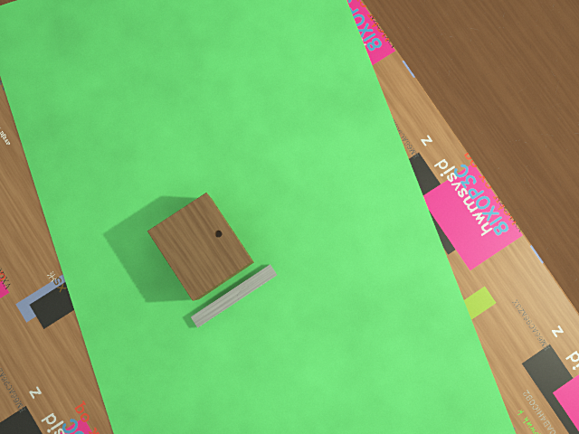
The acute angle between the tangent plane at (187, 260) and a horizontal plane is 0 deg.
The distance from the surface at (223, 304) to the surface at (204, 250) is 55 mm.
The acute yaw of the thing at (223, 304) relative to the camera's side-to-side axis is 34 deg.
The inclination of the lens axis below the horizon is 84 deg.
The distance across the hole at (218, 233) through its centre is 6 mm.
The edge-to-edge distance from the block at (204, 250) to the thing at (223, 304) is 9 mm.
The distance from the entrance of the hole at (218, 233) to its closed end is 7 mm.
